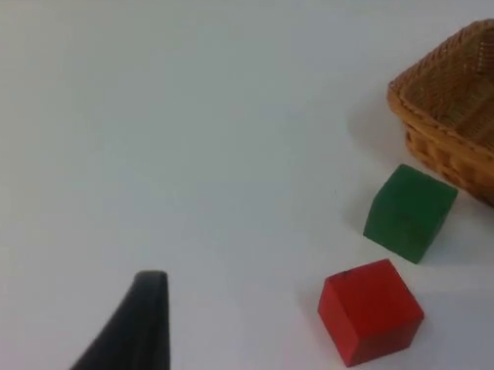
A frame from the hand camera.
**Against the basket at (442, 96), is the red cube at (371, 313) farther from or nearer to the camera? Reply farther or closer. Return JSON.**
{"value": "closer"}

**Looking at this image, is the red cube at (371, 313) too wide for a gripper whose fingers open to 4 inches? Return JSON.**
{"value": false}

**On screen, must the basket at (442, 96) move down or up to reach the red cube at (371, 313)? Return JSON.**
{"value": "down"}

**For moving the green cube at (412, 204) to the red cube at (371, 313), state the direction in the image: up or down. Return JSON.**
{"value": "down"}

